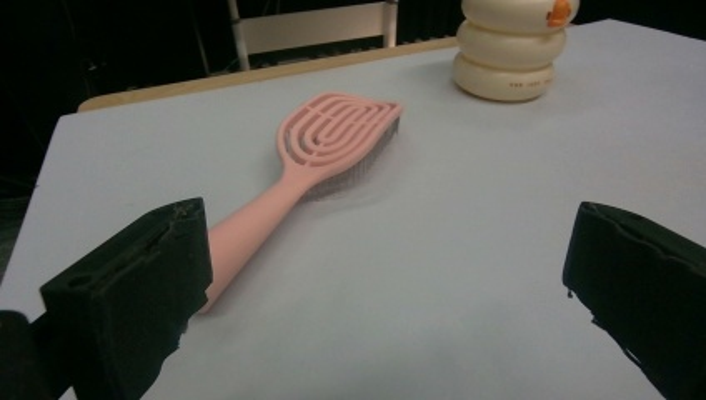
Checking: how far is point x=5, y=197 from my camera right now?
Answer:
Roughly 1.169 m.
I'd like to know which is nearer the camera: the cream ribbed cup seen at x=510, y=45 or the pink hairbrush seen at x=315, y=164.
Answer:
The pink hairbrush.
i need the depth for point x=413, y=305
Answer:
Roughly 0.185 m.
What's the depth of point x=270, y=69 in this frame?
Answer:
Roughly 0.503 m.
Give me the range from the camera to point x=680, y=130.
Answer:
Roughly 0.319 m.
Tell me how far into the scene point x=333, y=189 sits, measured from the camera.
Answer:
Roughly 0.260 m.
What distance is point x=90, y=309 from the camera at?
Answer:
Roughly 0.053 m.
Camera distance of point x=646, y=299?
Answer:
Roughly 0.068 m.
